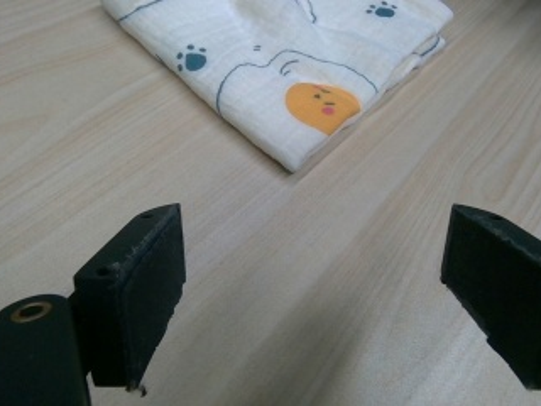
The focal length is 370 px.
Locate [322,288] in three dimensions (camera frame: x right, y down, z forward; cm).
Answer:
(1.9, 3.1, 13.4)

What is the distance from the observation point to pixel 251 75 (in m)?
0.171

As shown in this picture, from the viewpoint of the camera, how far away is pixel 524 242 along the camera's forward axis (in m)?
0.073

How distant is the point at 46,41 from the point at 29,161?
2.88 inches

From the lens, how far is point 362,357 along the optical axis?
0.124 meters

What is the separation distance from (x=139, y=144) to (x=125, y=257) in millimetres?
99

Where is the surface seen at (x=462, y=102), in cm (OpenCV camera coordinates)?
(10.5, -5.5, 19.7)

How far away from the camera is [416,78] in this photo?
0.666 feet

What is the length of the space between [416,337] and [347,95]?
0.110 m

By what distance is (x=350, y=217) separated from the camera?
152mm

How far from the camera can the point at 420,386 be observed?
121 mm

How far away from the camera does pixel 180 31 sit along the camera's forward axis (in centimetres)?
18.0

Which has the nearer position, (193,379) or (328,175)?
(193,379)

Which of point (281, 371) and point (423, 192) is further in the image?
point (423, 192)

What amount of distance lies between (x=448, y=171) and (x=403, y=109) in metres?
0.042

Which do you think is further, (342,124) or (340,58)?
(340,58)

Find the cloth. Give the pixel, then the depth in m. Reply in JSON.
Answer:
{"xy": [296, 58], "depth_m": 0.179}

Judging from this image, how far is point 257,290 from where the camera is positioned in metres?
0.132
